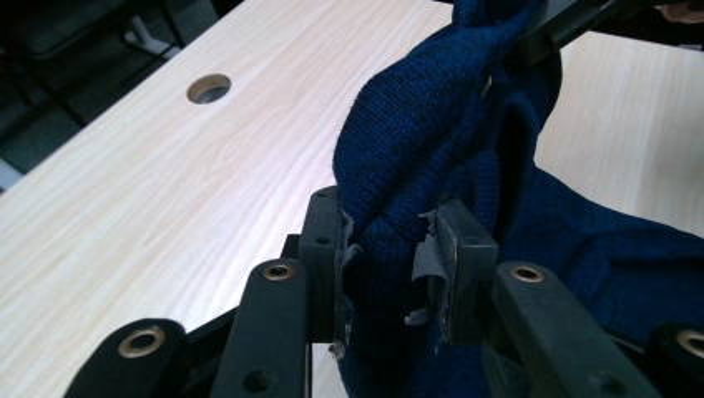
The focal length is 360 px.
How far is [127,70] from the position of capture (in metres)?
1.621

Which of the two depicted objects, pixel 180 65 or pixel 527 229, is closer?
pixel 527 229

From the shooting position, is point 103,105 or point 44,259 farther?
point 103,105

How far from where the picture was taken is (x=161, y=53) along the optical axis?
5.451ft

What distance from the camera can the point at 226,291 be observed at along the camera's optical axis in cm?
26.6

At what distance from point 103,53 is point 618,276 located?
84.27 inches

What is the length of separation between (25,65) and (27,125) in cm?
65.7

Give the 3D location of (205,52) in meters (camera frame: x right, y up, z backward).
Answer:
(-0.182, 0.182, -0.443)

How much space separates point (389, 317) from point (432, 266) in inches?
0.75

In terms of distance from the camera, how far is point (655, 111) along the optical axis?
32.6cm

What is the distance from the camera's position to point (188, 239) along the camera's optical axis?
11.57 inches

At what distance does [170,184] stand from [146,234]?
0.052 meters

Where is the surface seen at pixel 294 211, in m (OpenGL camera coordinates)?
(-0.048, -0.010, -0.300)

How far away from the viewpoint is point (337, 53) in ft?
1.358

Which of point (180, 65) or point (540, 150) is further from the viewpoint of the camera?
point (180, 65)

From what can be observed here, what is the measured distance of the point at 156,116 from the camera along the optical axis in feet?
1.257

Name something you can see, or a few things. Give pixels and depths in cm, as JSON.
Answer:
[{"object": "knit", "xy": [391, 247], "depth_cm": 8.9}]

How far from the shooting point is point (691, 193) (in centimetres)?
27.8
